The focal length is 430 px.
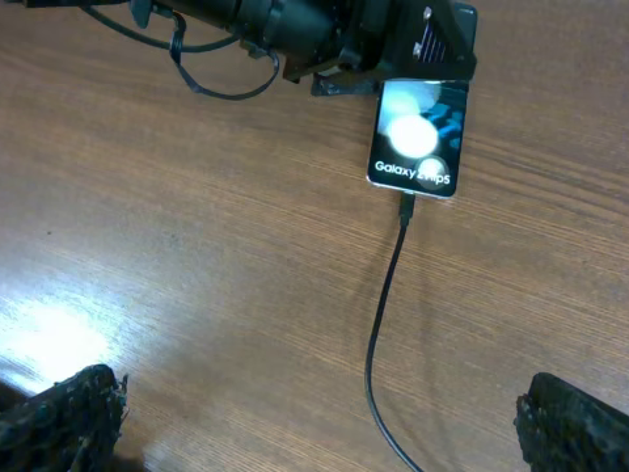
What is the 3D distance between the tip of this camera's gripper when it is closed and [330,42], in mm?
223

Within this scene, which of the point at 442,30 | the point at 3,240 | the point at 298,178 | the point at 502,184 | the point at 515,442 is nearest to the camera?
the point at 442,30

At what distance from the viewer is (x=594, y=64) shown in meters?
0.32

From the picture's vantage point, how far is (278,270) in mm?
358

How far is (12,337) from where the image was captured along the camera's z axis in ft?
1.37

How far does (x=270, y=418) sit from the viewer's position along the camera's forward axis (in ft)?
1.11

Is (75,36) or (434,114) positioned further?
(75,36)

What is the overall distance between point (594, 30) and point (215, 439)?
0.45m

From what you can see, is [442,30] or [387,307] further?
[387,307]

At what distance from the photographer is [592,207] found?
304 mm

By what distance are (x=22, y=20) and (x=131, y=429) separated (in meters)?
0.47

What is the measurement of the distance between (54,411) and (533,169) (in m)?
0.34

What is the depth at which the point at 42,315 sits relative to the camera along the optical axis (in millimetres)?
412

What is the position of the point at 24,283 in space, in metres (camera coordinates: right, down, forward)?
(-0.286, 0.047, 0.424)

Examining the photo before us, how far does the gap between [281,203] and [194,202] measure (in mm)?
84

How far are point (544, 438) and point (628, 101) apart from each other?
326 millimetres

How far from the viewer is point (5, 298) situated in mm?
427

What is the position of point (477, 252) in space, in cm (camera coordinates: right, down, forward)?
(12.4, 1.2, 31.9)

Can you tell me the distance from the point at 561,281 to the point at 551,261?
0.02m

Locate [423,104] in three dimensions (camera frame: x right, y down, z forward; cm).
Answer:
(9.0, -10.8, 34.5)

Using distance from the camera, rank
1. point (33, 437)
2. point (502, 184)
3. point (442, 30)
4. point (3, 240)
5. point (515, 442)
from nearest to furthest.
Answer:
point (33, 437), point (442, 30), point (515, 442), point (502, 184), point (3, 240)

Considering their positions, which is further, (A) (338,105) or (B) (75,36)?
(B) (75,36)

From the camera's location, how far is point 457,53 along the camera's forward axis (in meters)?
0.27

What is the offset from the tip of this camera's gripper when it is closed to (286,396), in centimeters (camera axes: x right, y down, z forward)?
(-2.4, 9.3, 24.4)

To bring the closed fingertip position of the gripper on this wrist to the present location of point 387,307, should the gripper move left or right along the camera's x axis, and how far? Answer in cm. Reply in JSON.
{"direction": "right", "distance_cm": 5.4}

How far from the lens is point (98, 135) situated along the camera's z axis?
0.43m

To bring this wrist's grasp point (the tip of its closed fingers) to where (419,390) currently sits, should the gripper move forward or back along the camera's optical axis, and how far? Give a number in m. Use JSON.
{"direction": "forward", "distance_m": 0.219}
